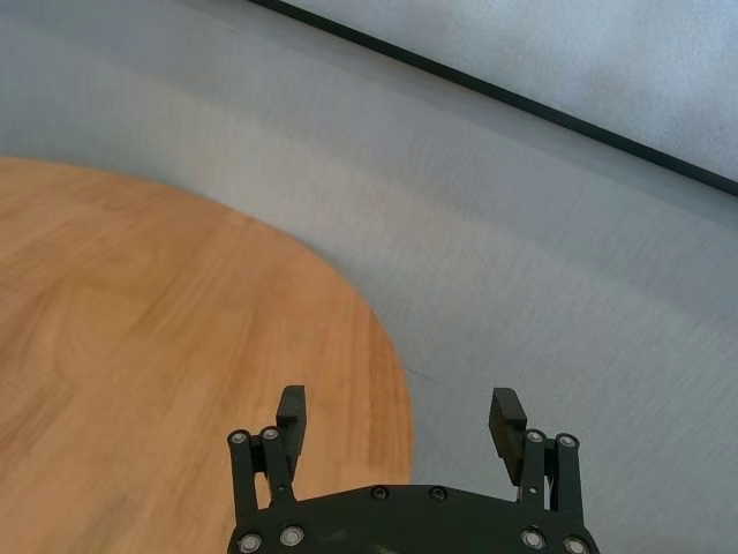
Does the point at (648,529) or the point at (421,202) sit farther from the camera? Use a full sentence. Depth comparison of the point at (648,529) and the point at (421,202): the farther is the point at (648,529).
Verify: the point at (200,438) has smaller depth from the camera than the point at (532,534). No.
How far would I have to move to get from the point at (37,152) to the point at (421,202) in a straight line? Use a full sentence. The real-world distance between the point at (37,152) and the point at (421,202) is approximately 55.8 centimeters.
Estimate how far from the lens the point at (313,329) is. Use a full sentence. In camera coordinates, the point at (313,329) has a depth of 43.3 centimeters.
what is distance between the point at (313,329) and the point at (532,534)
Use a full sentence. The estimated distance from the point at (532,534) to the point at (313,329) is 34.5 centimeters.
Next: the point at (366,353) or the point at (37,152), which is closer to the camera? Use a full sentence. Of the point at (366,353) and the point at (37,152), nearest the camera position is the point at (366,353).
